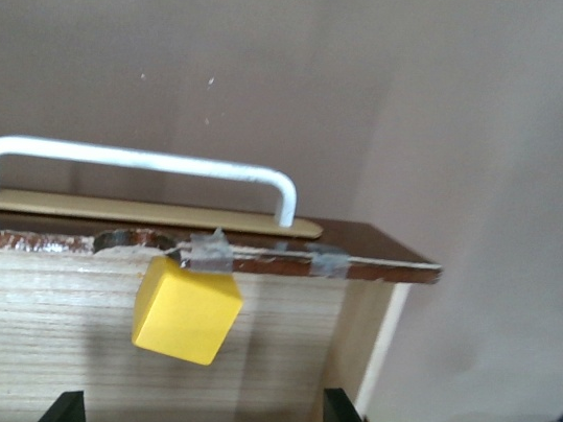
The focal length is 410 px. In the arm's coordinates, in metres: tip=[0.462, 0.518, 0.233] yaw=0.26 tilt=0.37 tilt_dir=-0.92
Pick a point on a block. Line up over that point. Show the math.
Block: pixel (185, 310)
Spot straight below the gripper: (194, 315)
Offset right in the image ≈ -0.004 m
Offset up in the image ≈ 0.004 m
Image right, in the arm's axes = (cos(yaw), sin(yaw)) = (cos(0.26), sin(0.26)) = (0.966, 0.257)
Image up, in the arm's axes = (-sin(yaw), cos(yaw)) = (-0.257, 0.966)
Move = offset right × image right + offset up × image up = -0.004 × (0.966, 0.257) + 0.004 × (-0.257, 0.966) = (-0.005, 0.003) m
Target = tip + move = (0.462, 0.518) + (-0.005, 0.003) = (0.457, 0.521) m
Distance to move = √((-0.005)² + 0.003²) = 0.006 m
Already lined up (within 0.02 m)? 0.006 < 0.02, so yes
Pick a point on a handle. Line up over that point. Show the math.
Handle: pixel (4, 145)
Spot straight below the gripper: (194, 315)
Offset right in the image ≈ -0.082 m
Offset up in the image ≈ 0.088 m
Image right, in the arm's axes = (cos(yaw), sin(yaw)) = (cos(0.26), sin(0.26)) = (0.966, 0.257)
Image up, in the arm's axes = (-sin(yaw), cos(yaw)) = (-0.257, 0.966)
Move = offset right × image right + offset up × image up = -0.082 × (0.966, 0.257) + 0.088 × (-0.257, 0.966) = (-0.102, 0.064) m
Target = tip + move = (0.462, 0.518) + (-0.102, 0.064) = (0.360, 0.582) m
Distance to move = √((-0.102)² + 0.064²) = 0.120 m
Already lined up (within 0.02 m)? 0.120 ≥ 0.02, so no
